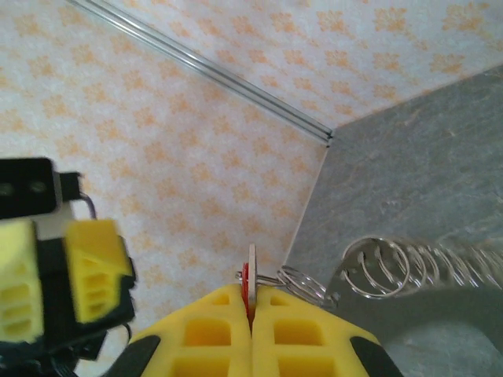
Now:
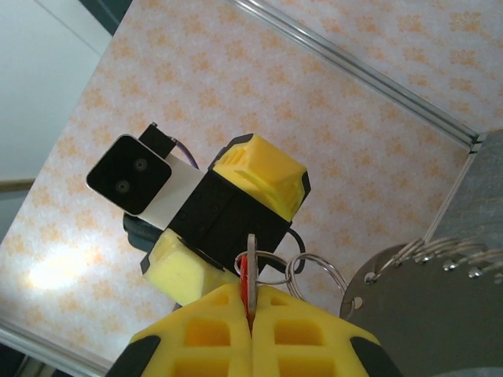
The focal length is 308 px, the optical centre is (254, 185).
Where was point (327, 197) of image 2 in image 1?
[200, 201]
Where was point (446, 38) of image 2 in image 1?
[275, 39]
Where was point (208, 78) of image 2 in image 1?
[53, 85]
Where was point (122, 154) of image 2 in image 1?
moved
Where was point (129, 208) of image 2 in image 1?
moved
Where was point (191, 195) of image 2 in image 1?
moved
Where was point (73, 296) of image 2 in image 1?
out of view
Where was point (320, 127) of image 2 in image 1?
[185, 131]
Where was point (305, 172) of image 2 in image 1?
moved
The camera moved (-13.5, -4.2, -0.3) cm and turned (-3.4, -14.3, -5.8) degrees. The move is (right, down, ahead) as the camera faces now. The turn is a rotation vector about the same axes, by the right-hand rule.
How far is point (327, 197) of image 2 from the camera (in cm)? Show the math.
Same point in image 1: (200, 201)
Lens distortion: small
Corrected for the turn = (200, 201) rotated by (3.4, 14.3, 5.8) degrees = (277, 181)
Disparity in x = 277 - 327 = -50 px
Pixels from centre = 277 - 254 = 23 px
Depth = (focal length · move right - pixels from centre · move ahead) / disparity = (308 · (-13.5) - 23 · (-0.3)) / (-50) = (-4158 - (-6.9)) / (-50) = -4151.1 / (-50) = 83.0 cm
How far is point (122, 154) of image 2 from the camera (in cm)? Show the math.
Same point in image 1: it moved, so can't triangulate
Depth by eye ≈ 19.7 cm
